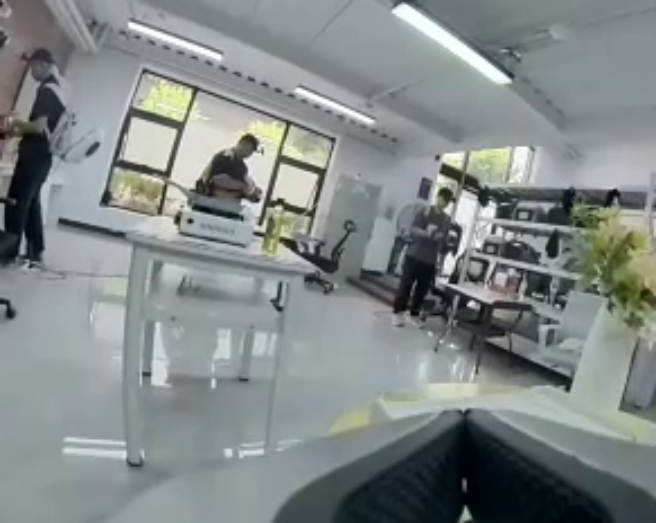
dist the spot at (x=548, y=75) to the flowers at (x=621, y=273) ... 3.52 m.
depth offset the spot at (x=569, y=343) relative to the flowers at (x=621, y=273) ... 1.76 m.
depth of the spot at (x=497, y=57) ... 2.78 m.
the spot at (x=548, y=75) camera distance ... 2.66 m.
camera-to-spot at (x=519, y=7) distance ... 1.99 m.
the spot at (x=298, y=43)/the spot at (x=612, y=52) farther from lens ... The spot at (x=298, y=43).
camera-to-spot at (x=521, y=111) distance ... 3.58 m.
